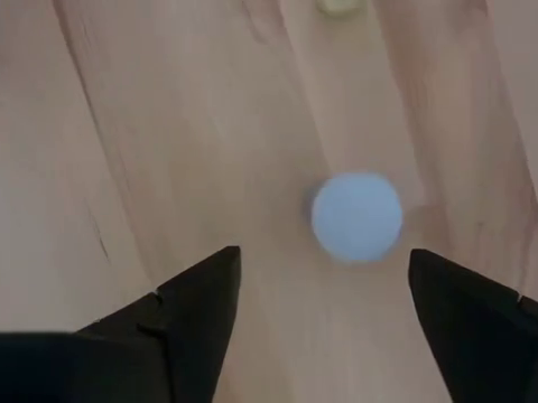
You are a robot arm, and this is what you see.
Input: What left-right shift would put the TCP in line with the bottle at pixel x=356, y=218?
Output: right by 0.005 meters
Input: How far into the scene is the bottle at pixel x=356, y=218, counting from the camera?
Output: 0.097 meters
